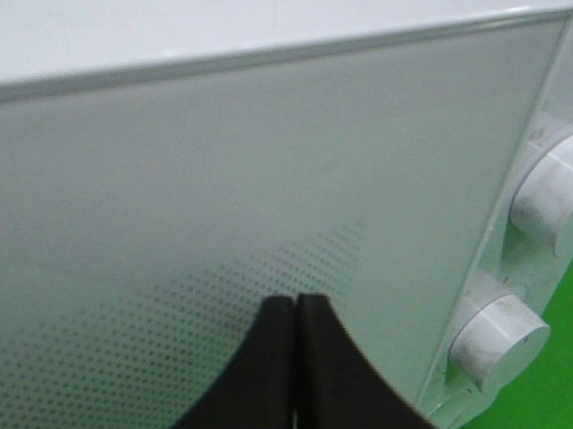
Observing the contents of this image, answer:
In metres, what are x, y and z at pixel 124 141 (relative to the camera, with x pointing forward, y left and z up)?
(0.092, 0.026, 0.012)

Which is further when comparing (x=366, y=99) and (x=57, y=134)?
(x=366, y=99)

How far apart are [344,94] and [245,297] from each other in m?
0.05

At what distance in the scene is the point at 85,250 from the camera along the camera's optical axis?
0.327 ft

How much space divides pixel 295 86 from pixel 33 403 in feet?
0.25

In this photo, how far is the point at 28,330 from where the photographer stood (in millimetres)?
102

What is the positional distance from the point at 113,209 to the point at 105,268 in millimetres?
12

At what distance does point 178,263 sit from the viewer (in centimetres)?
11.3

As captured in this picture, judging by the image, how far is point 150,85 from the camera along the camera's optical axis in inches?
3.53

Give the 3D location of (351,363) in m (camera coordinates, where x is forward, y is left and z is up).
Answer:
(0.090, -0.010, -0.023)

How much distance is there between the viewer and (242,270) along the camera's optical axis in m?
0.12

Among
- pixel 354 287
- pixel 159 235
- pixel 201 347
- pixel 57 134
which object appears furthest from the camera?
pixel 354 287

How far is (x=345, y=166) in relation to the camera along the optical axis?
125mm

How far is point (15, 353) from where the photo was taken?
10.4 centimetres

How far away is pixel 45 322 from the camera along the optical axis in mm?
103

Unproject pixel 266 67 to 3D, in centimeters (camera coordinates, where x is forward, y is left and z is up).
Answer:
(9.9, 0.3, 2.5)

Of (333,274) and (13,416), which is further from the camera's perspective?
(333,274)

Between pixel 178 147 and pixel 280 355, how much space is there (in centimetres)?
3.8

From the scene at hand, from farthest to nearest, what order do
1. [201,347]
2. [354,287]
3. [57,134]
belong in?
1. [354,287]
2. [201,347]
3. [57,134]

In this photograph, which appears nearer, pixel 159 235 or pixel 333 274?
pixel 159 235

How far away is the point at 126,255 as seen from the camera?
4.14 inches

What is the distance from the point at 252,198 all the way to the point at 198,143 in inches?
0.75
